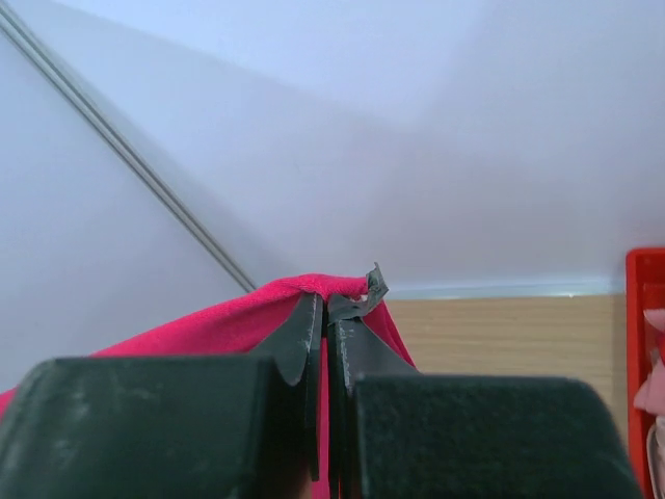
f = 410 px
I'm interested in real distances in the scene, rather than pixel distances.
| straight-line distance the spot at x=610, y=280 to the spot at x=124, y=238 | 38.8 in. |
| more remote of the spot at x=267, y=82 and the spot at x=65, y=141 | The spot at x=65, y=141. |
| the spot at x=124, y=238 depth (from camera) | 35.8 in. |
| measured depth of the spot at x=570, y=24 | 18.4 in. |
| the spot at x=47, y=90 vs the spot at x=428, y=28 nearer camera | The spot at x=428, y=28. |
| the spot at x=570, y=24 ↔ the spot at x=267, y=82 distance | 17.0 in. |
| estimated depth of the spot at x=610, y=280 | 28.3 in. |
